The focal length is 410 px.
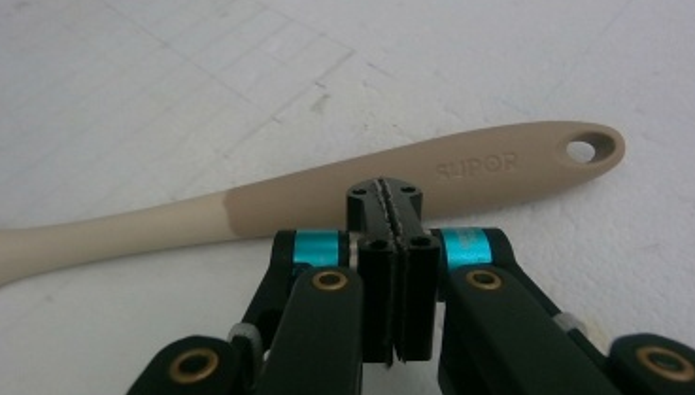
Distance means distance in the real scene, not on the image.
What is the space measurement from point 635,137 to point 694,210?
0.029 meters

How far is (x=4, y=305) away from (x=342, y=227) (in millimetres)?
110

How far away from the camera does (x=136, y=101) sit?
0.559 ft

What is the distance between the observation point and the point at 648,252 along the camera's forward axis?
114 millimetres

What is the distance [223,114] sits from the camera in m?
0.161

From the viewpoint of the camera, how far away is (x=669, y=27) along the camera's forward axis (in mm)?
163

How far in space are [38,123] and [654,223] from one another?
22.7 centimetres

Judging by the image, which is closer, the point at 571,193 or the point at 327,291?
the point at 327,291

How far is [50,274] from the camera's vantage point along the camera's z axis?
0.421ft

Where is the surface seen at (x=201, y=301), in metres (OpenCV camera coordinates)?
(-0.043, 0.030, 0.119)

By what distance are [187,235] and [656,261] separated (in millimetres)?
133

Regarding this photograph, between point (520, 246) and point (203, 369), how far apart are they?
9.5 cm

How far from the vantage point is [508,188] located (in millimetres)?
112

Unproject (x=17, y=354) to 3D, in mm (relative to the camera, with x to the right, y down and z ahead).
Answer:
(-95, 45, 115)

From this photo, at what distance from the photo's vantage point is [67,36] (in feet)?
0.668

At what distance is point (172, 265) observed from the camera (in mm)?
126

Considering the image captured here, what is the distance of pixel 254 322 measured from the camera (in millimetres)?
68

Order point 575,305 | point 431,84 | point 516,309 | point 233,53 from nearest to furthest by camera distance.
point 516,309 → point 575,305 → point 431,84 → point 233,53

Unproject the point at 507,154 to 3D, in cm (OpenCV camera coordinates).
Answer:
(4.1, -1.1, 10.6)

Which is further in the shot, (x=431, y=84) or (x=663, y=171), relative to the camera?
(x=431, y=84)

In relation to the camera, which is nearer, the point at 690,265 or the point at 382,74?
the point at 690,265

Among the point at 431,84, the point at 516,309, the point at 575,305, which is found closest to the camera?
the point at 516,309

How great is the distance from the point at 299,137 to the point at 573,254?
0.096 metres
